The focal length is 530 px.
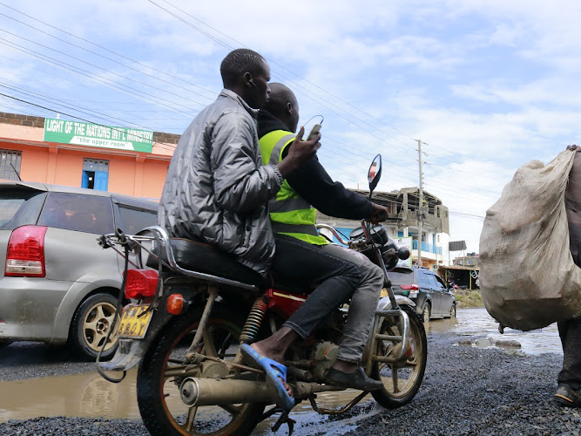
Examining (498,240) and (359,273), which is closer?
(359,273)

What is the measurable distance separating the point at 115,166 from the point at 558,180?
25197 mm

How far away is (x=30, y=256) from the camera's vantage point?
5.16 metres

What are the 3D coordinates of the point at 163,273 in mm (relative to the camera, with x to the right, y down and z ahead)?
(-629, 274, 2618)

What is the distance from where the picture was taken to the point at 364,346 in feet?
10.5

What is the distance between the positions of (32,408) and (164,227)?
203 centimetres

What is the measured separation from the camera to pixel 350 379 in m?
3.01

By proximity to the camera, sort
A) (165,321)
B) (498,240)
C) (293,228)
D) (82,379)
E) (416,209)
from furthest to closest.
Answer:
1. (416,209)
2. (82,379)
3. (498,240)
4. (293,228)
5. (165,321)

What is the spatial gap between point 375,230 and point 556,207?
1.30 metres

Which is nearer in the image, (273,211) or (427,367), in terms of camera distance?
(273,211)

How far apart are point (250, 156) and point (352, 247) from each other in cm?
144

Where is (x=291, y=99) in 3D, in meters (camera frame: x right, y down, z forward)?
(0.01, -0.75, 3.33)

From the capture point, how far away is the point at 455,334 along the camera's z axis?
35.8ft

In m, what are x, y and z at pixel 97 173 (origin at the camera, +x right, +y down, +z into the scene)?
(-9.59, -2.23, 26.32)

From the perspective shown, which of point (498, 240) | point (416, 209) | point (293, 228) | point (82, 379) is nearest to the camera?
point (293, 228)

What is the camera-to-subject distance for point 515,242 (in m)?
3.70

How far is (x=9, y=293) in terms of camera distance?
503cm

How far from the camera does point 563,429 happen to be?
3.00 m

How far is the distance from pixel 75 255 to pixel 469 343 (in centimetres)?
636

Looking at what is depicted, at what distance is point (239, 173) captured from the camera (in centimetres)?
255

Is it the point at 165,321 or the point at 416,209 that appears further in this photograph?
the point at 416,209

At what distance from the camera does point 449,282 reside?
44394mm

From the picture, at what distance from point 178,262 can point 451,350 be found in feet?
19.2
